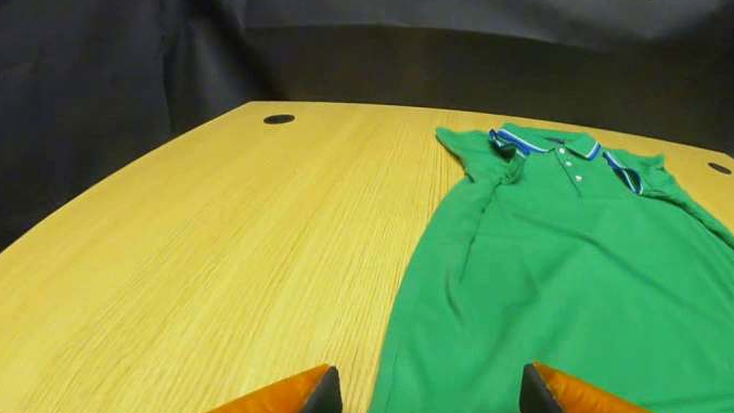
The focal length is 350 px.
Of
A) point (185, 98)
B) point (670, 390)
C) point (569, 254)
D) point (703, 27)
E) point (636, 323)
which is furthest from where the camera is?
point (185, 98)

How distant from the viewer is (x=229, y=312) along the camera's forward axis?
213 millimetres

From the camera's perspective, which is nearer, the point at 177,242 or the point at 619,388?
the point at 619,388

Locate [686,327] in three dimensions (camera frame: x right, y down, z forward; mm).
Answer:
(217, 100, 151)

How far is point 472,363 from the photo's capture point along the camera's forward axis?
6.66 inches

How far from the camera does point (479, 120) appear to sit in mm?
558

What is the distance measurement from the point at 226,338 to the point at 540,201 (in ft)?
1.004

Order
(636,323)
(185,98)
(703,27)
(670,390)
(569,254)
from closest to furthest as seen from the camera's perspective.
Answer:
(670,390), (636,323), (569,254), (703,27), (185,98)

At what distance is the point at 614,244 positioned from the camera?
24.2 centimetres

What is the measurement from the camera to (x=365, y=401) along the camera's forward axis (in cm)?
15.7

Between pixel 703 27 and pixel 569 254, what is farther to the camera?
pixel 703 27

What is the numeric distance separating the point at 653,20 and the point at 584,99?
239mm

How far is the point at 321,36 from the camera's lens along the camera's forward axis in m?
0.594

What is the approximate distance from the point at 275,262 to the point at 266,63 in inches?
22.48

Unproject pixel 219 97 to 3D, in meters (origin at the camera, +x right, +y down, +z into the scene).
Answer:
(-0.353, -0.279, 0.721)

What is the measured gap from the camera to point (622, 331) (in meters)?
0.166

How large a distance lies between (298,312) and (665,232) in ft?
1.119

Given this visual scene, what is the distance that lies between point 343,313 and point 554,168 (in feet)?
1.024

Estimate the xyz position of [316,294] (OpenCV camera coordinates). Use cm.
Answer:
(-3.6, 6.6, 22.8)

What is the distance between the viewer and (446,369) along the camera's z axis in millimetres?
169

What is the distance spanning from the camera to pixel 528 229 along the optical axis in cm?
27.5

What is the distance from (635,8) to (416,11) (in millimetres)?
405

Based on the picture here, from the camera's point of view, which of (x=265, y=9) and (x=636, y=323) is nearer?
(x=636, y=323)
